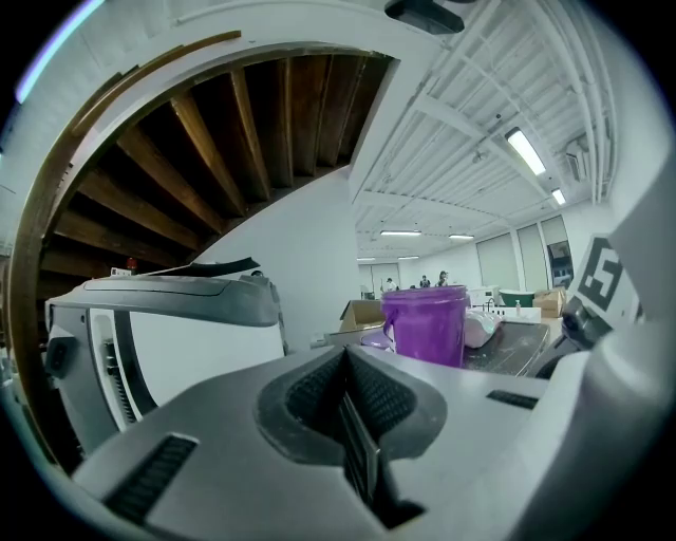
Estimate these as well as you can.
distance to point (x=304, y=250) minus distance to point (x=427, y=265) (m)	-3.7
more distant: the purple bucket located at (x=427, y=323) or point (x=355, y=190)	point (x=355, y=190)
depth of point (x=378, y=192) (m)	2.6
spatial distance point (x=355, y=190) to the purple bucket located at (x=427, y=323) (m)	2.2
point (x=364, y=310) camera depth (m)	1.1
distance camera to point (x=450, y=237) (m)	4.2
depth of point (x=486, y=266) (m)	4.1
